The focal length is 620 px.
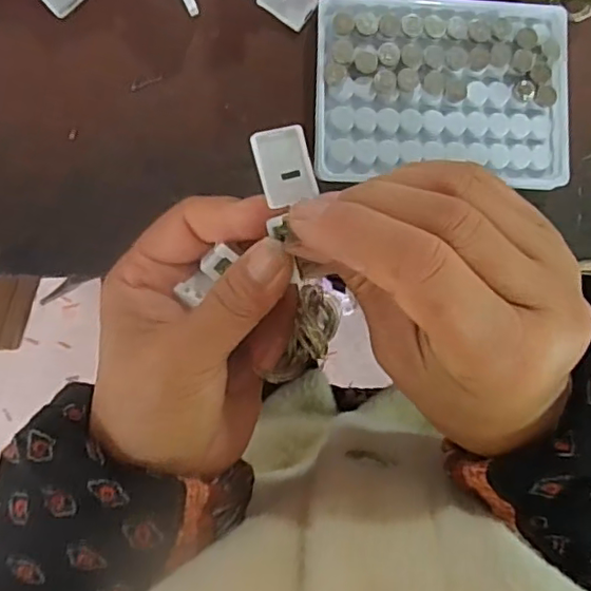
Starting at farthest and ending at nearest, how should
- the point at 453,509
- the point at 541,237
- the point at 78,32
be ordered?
1. the point at 78,32
2. the point at 453,509
3. the point at 541,237

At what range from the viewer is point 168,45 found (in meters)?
0.30

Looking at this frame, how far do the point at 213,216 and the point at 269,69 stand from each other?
11.7cm

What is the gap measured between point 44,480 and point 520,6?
30.5 cm

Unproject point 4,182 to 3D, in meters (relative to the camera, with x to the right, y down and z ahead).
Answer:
(-0.140, -0.056, 0.305)

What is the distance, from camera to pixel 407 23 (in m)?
0.29

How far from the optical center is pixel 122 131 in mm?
303

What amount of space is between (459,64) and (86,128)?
188 millimetres

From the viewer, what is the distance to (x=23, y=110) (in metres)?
0.30

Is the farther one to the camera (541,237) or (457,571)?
(457,571)

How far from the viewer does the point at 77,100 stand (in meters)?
0.30

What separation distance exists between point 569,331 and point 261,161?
0.375 ft

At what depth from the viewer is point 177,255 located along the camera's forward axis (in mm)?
240

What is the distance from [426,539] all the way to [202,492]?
0.283 feet

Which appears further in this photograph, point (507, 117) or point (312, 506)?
point (507, 117)

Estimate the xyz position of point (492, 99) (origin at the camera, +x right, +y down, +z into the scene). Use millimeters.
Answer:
(101, -101, 302)

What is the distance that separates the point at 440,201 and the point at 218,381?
0.11 meters

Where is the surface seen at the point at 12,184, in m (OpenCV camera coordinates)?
(-0.136, -0.055, 0.305)

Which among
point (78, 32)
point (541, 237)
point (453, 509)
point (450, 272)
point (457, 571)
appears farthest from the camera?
point (78, 32)

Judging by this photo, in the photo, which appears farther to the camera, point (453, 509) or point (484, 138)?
point (484, 138)

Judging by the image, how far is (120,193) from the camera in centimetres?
30.2

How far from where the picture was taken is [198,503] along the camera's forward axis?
251 millimetres

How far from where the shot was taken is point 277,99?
310 millimetres
